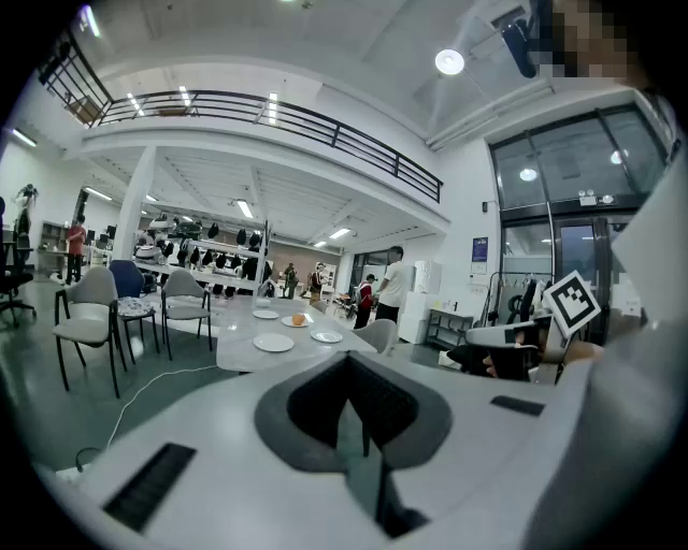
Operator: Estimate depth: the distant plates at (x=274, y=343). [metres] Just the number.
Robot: 0.58
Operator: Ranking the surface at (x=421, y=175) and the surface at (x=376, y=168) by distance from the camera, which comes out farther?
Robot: surface at (x=421, y=175)
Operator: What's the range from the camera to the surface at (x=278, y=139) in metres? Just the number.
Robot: 1.70
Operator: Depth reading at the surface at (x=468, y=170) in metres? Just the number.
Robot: 2.70
